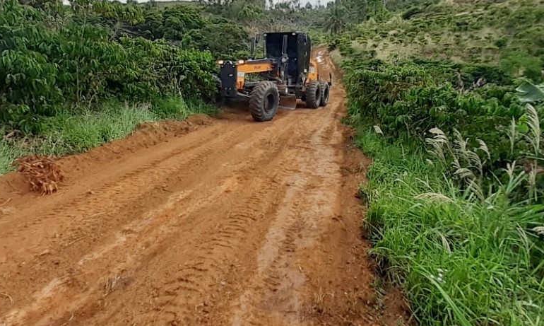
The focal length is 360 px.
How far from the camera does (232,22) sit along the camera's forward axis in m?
30.0

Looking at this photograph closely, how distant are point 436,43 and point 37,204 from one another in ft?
114

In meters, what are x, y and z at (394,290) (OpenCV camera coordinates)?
(0.92, 0.96, 2.82)

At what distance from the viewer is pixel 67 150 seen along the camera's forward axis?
5361 mm

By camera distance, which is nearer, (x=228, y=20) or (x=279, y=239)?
(x=279, y=239)

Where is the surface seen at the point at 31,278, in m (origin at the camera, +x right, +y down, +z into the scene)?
(-1.85, 0.88, 2.73)

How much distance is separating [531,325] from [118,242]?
10.2ft

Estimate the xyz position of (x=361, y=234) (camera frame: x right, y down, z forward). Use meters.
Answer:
(0.88, 0.70, 3.68)

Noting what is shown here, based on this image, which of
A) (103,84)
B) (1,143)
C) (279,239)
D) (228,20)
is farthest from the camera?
(228,20)

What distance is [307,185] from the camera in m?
4.92

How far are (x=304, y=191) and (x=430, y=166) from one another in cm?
164

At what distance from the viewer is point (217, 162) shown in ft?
18.7

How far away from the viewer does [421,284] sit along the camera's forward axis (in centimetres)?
269

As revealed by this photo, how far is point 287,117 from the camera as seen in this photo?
10063mm

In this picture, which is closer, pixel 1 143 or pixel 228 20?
pixel 1 143

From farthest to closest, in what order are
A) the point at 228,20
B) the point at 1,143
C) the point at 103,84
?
the point at 228,20 → the point at 103,84 → the point at 1,143

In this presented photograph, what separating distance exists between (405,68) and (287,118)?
359 centimetres

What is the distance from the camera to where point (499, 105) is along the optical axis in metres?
4.08

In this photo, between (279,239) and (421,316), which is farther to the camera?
(279,239)

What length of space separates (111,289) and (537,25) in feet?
116

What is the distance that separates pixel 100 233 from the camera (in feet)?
11.2

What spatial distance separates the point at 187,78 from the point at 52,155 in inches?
177

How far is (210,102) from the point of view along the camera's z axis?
9.87 meters
